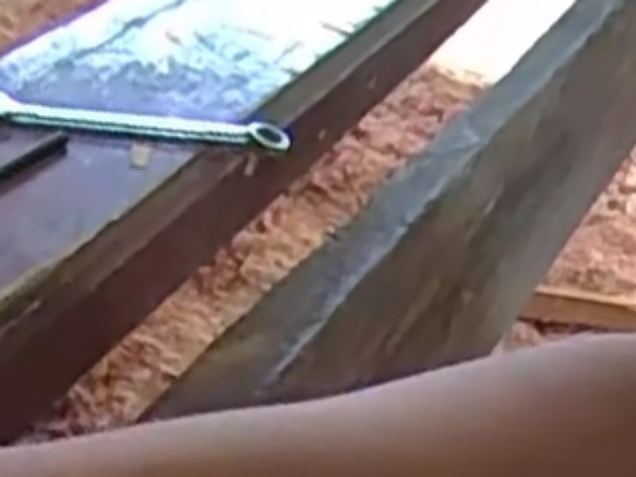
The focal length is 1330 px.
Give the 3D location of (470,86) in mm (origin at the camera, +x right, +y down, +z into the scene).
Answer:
(196, -196, 1727)

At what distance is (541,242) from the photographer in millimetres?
831

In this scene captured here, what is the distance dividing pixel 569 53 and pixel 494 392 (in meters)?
0.42

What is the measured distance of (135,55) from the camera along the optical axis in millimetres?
580

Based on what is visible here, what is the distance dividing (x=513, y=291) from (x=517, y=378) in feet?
1.52

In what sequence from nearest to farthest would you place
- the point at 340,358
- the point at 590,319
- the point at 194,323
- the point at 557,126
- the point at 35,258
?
the point at 35,258
the point at 340,358
the point at 557,126
the point at 194,323
the point at 590,319

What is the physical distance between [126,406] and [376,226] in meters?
0.56

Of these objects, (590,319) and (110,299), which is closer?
(110,299)

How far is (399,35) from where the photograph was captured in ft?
2.09

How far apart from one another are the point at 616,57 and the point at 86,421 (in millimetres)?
493

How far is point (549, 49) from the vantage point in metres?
0.74

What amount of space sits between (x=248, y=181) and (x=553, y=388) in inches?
8.18

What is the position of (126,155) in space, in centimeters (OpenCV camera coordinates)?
(-7.2, -3.1, 50.0)

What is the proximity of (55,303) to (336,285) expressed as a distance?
0.14 m

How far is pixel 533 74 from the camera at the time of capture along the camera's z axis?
716 mm

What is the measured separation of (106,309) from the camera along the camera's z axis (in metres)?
0.45

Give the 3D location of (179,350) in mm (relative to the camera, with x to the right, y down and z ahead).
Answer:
(-123, 100, 1182)

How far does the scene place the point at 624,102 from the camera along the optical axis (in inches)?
36.63

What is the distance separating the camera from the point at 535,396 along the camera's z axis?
36.5cm

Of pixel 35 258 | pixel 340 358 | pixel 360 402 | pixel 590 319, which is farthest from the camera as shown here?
pixel 590 319

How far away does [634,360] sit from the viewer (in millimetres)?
387

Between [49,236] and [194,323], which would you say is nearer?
[49,236]

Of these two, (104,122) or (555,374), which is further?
(104,122)
